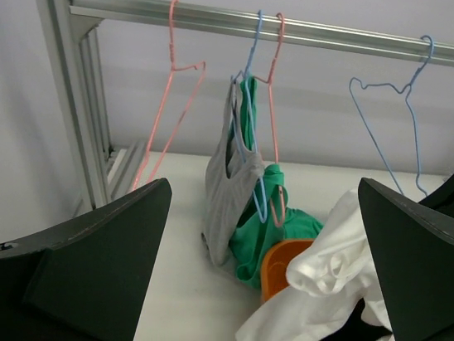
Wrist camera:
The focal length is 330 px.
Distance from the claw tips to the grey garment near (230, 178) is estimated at 43.7 centimeters.
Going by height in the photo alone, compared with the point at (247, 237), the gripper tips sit higher.
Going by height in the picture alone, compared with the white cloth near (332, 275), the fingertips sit higher.
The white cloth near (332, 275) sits 19.1 centimeters from the gripper's fingertips.
